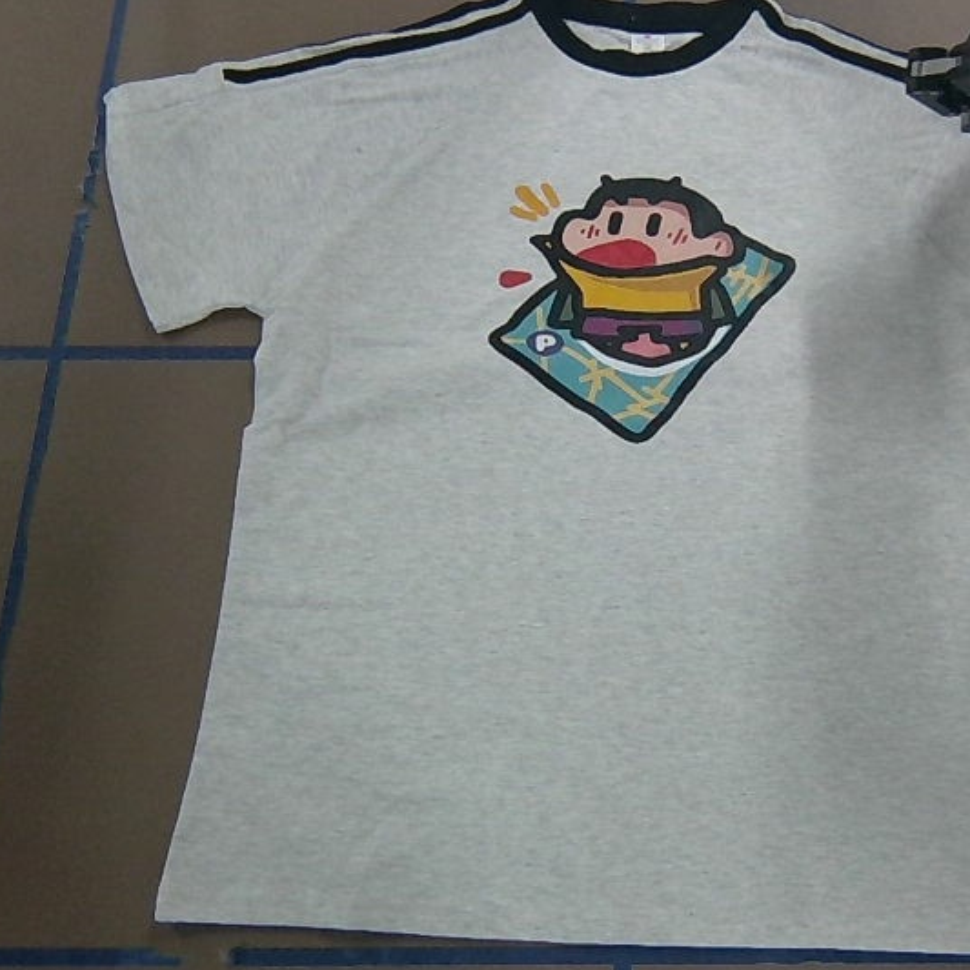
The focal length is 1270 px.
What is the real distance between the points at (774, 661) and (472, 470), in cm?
24.1
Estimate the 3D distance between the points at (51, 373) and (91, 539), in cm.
13.0
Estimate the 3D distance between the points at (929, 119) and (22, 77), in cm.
69.1
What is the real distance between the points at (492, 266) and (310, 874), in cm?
43.6
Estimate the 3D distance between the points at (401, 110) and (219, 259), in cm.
17.9
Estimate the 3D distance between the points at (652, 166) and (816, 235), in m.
0.135
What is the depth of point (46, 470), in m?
0.860
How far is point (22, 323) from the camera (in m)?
0.900
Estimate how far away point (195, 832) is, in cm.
77.5
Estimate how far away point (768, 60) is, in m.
0.984
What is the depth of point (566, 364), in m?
0.888
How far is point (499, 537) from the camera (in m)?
0.851
